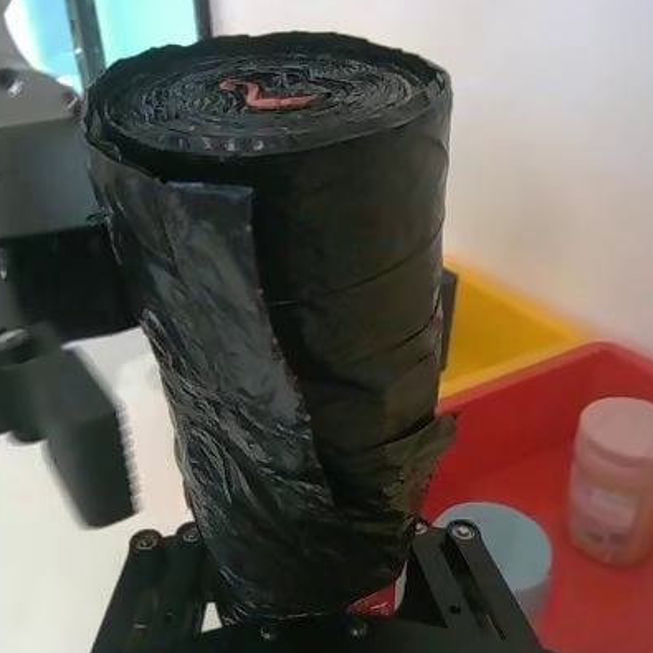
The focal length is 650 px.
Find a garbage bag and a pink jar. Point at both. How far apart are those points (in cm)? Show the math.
Garbage bag: at (268, 171), depth ≈ 7.0 cm
Pink jar: at (632, 443), depth ≈ 31.8 cm
Gap in the image plane ≈ 19.0 cm
Depth gap = 31.8 - 7.0 = 24.8 cm
Distance = sqrt(gap in the image plane^2 + depth gap^2) = sqrt(19.0^2 + 24.8^2) = 31.2 cm
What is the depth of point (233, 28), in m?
0.817
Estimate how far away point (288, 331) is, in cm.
8.2
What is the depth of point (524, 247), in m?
0.484
